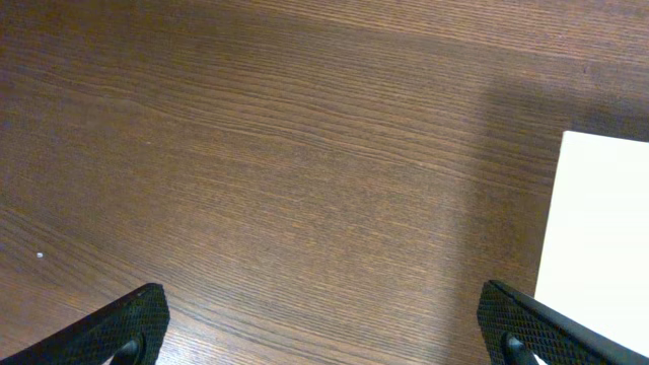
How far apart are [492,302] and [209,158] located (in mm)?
248

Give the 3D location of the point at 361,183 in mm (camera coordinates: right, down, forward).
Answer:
(28, 0, 261)

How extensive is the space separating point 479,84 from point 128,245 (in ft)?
1.057

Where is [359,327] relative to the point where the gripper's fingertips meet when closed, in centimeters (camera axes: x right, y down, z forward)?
(2.7, 7.7, 15.7)

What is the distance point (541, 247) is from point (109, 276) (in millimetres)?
354

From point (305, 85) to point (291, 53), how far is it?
0.032m

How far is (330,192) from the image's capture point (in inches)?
10.39

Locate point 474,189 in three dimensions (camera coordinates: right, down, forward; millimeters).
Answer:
(112, 4, 247)

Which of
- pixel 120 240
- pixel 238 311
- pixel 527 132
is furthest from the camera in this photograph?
pixel 120 240

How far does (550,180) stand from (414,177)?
0.097m

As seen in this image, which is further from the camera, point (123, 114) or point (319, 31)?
point (123, 114)

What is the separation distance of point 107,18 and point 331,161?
258 millimetres

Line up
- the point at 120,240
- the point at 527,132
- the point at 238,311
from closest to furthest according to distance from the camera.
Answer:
the point at 527,132, the point at 238,311, the point at 120,240

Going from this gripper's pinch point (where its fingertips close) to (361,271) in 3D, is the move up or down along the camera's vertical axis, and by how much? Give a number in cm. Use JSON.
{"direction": "down", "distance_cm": 3.4}

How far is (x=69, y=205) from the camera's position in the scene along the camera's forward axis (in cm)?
30.0

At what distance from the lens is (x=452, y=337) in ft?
0.791

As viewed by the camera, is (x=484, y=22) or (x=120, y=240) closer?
(x=484, y=22)

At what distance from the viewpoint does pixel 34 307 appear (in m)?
0.297

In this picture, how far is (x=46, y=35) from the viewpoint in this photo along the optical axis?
0.320 metres

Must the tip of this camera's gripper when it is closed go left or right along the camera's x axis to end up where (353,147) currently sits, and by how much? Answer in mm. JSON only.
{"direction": "right", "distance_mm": 23}

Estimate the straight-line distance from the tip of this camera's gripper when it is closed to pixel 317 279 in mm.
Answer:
170

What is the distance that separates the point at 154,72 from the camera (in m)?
0.298

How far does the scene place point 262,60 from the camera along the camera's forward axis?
0.926ft

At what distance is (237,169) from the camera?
27.8cm

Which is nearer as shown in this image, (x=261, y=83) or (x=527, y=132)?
(x=527, y=132)

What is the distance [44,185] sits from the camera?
12.06 inches

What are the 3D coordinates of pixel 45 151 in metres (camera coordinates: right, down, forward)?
(-0.266, -0.030, 0.309)
